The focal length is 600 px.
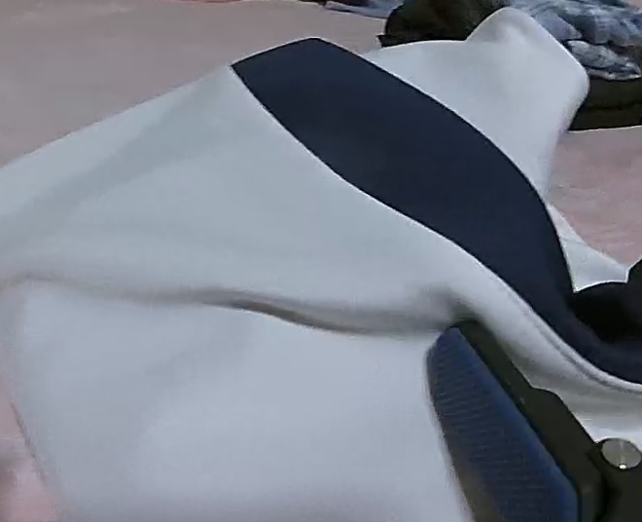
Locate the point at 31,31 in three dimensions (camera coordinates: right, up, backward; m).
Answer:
(-0.372, 0.294, -0.670)

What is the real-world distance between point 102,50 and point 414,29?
36.1 cm

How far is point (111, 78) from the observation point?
0.546 metres

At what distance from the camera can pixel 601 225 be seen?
40.5cm

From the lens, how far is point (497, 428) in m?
0.102

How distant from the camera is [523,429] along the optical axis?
0.306 feet

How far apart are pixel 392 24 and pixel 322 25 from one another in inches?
10.84

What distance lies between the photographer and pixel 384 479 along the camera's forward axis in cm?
12.6

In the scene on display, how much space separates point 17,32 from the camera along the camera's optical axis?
0.661m

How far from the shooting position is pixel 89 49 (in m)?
0.627

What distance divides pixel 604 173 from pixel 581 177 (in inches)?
1.43

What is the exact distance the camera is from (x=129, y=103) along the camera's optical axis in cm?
49.5

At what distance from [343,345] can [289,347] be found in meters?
0.013

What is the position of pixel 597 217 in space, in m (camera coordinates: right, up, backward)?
(0.210, 0.023, -0.416)

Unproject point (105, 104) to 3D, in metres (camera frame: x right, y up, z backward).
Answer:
(-0.188, 0.136, -0.487)

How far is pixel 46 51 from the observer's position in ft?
1.989

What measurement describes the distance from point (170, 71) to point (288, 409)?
1.741ft

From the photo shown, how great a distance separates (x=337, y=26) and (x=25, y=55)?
48.1cm
